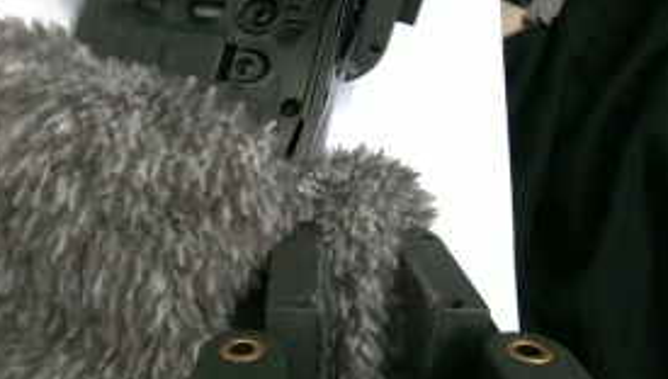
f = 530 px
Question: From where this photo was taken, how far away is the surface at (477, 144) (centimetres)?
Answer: 18.3 centimetres

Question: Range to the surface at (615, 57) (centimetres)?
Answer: 29.6 centimetres

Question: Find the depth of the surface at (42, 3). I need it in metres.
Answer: 0.158 metres

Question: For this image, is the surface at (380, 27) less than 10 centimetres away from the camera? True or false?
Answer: False

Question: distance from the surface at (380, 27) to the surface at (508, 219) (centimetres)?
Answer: 7.9 centimetres

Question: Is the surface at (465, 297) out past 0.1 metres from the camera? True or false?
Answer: False

